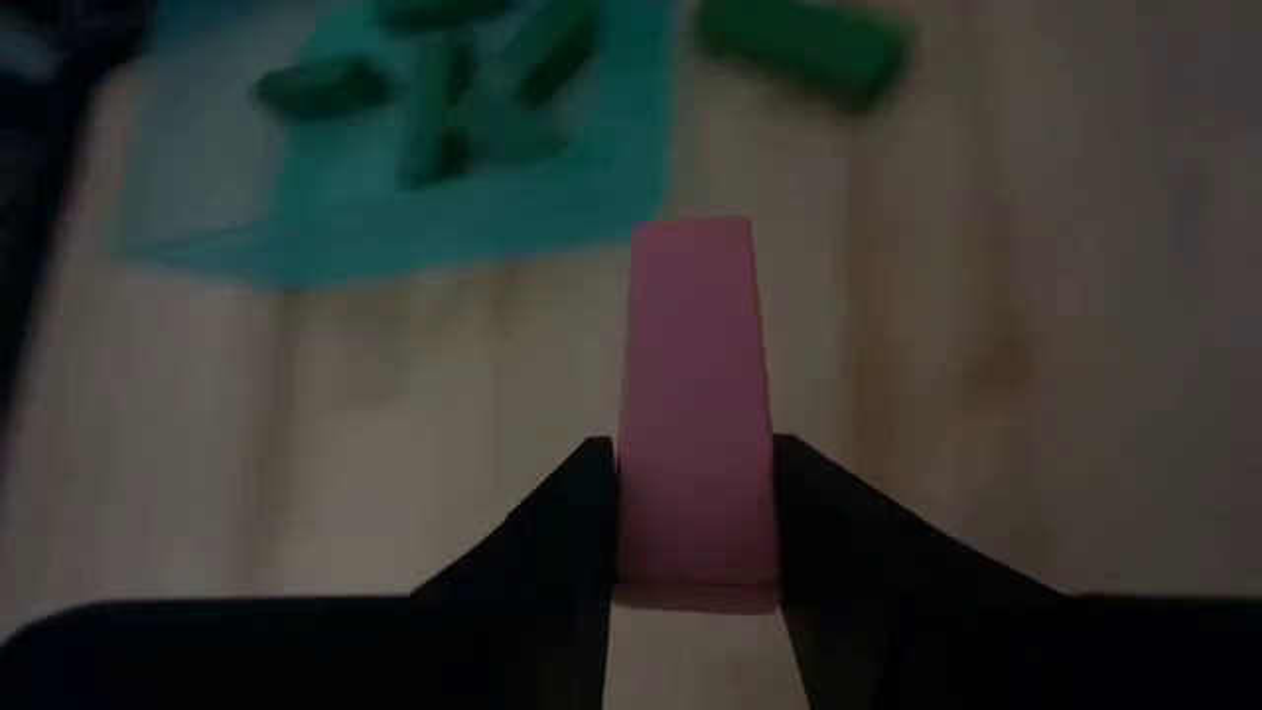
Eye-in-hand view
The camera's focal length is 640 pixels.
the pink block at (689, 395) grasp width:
0.024 m
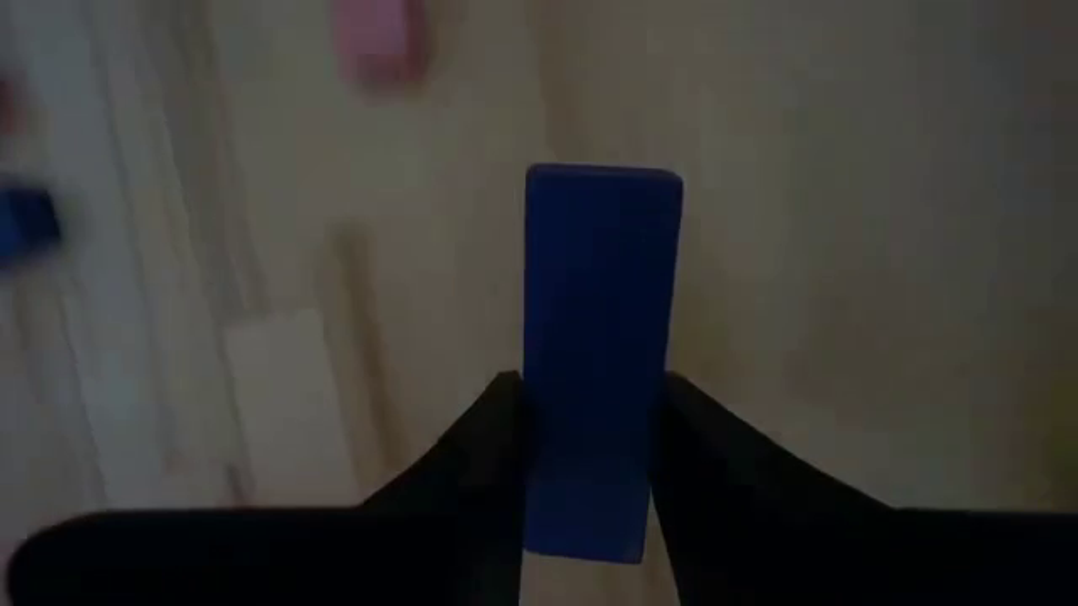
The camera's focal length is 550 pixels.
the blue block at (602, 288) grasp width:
0.024 m
